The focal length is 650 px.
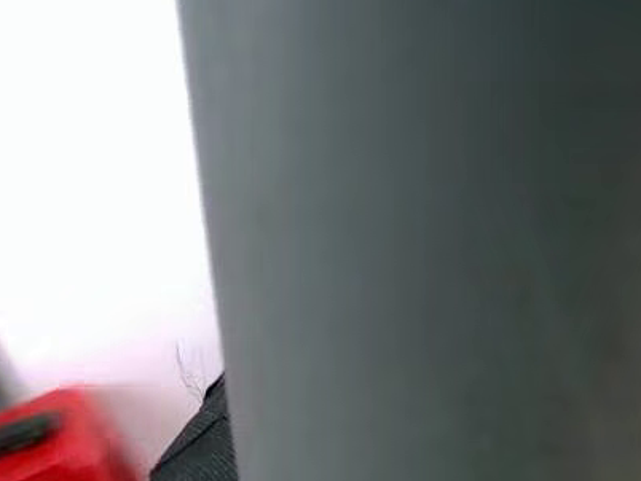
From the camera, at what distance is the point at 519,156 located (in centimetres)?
4.9

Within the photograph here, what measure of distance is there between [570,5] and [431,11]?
0.010m

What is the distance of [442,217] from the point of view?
0.051 meters

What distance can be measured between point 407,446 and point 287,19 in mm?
37

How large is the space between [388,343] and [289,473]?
0.018m

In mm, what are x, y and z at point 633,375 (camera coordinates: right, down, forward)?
(25, 11, 51)

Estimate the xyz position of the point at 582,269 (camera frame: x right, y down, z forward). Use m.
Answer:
(0.021, 0.002, 0.049)

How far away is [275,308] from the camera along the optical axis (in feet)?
0.190

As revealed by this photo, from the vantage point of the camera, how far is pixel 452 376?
0.175ft

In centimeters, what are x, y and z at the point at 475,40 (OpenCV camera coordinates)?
(1.2, -1.5, 4.8)

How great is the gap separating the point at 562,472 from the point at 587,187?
0.078ft

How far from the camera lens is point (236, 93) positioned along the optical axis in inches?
2.13

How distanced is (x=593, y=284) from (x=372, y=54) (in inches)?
0.98

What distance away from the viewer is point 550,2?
1.84 inches

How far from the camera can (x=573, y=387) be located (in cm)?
5.2

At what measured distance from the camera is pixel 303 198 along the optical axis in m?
0.054

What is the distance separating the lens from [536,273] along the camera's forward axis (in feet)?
0.164
